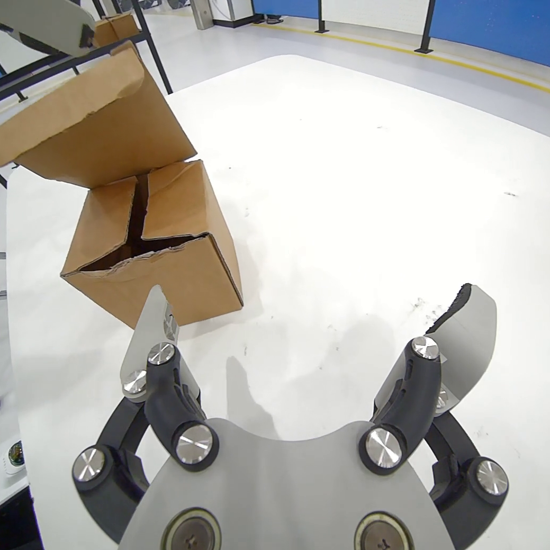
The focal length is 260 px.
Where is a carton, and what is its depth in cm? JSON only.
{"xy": [106, 133], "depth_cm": 12.0}
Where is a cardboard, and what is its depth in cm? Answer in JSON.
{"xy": [110, 29], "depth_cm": 90.6}
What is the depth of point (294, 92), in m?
0.414
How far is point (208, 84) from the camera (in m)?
0.483
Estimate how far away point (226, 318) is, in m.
0.198
